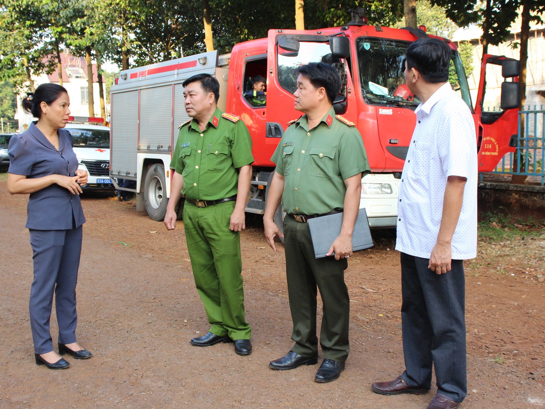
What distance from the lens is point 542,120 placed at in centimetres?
880

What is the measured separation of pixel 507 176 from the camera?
10530mm

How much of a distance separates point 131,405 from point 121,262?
4029mm

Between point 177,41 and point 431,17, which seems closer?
point 177,41

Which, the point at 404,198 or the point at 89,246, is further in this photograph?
the point at 89,246

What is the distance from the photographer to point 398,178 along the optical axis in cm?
685

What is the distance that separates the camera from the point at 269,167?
7816mm

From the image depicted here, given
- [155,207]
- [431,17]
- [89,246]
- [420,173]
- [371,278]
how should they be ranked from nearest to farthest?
[420,173], [371,278], [89,246], [155,207], [431,17]

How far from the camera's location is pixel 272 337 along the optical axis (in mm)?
4293

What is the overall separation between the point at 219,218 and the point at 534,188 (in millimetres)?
6312

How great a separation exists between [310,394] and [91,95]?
25.2 meters

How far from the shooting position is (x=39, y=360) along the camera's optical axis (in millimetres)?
3706

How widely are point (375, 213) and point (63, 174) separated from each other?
4052 millimetres

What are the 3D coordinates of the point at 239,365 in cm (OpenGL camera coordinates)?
(-22, -109, -374)

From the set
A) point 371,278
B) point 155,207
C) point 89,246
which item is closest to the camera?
point 371,278

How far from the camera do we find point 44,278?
3635mm

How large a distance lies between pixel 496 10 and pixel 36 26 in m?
20.9

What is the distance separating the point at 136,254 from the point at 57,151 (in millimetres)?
3987

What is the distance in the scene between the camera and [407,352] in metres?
3.25

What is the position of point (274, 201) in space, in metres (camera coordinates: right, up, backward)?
(0.01, 0.02, -3.72)

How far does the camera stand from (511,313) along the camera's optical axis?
4.93 m

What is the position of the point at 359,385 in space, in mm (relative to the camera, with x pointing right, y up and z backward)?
(537, -1123, -3400)

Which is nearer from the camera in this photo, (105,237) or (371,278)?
(371,278)
